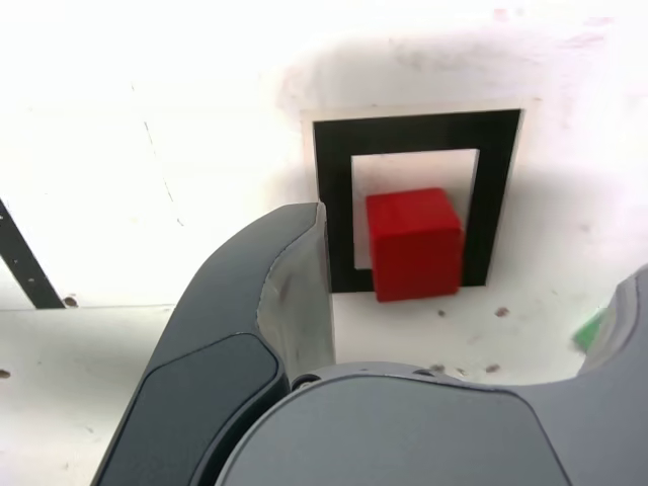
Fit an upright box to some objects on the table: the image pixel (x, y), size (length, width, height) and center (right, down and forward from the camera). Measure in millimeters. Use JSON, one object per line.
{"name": "red cube", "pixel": [416, 237], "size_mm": [41, 40, 39], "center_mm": [43, -1, 200]}

